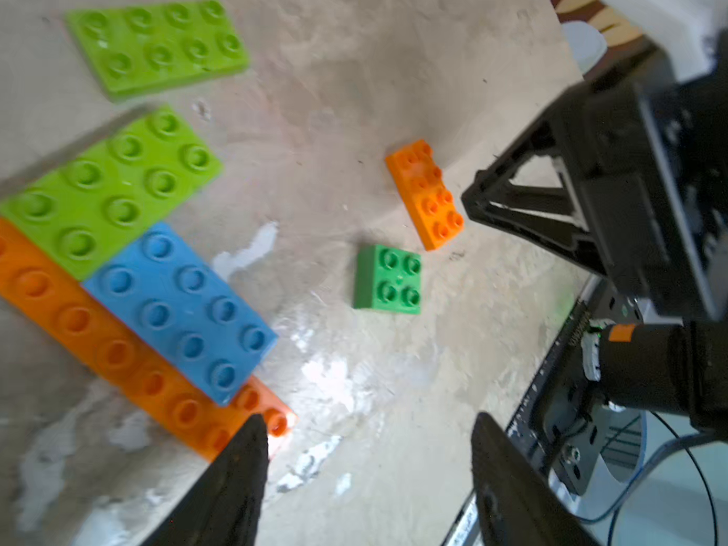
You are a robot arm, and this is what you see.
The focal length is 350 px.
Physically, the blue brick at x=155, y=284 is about 6.4 cm in length.
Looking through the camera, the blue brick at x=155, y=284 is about 13.1 cm away.
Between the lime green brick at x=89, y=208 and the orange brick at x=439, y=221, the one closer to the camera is the lime green brick.
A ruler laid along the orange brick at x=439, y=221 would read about 6.3 cm.
